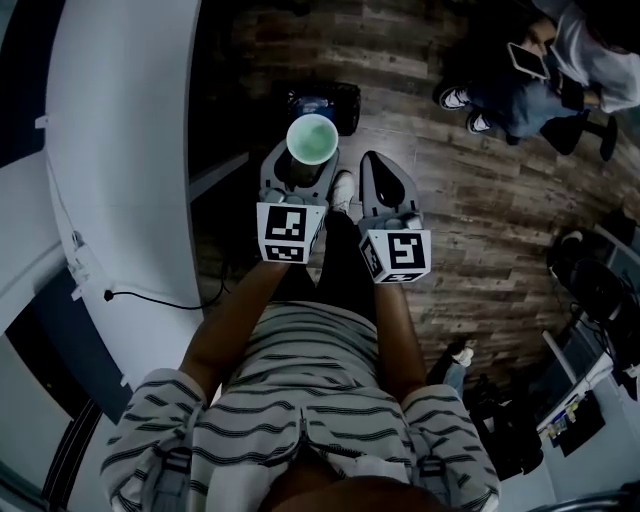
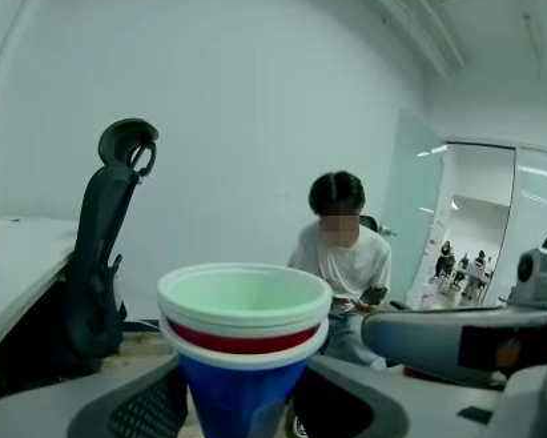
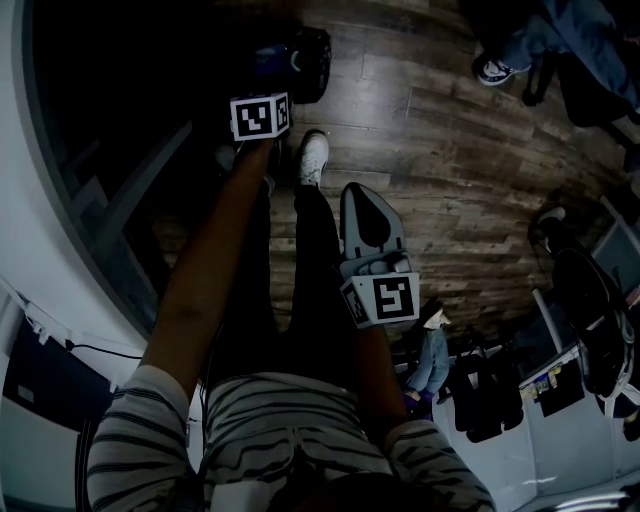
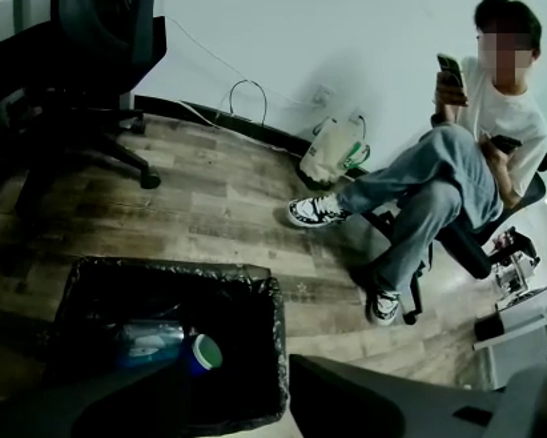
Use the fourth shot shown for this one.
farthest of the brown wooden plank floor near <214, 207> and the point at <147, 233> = brown wooden plank floor near <214, 207>
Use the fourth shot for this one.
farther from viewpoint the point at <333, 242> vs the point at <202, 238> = point at <333, 242>
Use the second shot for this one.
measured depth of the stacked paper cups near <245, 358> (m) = 0.05
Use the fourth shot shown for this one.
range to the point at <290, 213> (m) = 0.76
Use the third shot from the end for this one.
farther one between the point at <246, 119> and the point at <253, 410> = point at <246, 119>
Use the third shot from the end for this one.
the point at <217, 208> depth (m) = 1.21
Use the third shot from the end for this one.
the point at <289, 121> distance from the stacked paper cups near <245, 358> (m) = 1.52
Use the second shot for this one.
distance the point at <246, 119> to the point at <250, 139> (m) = 0.13
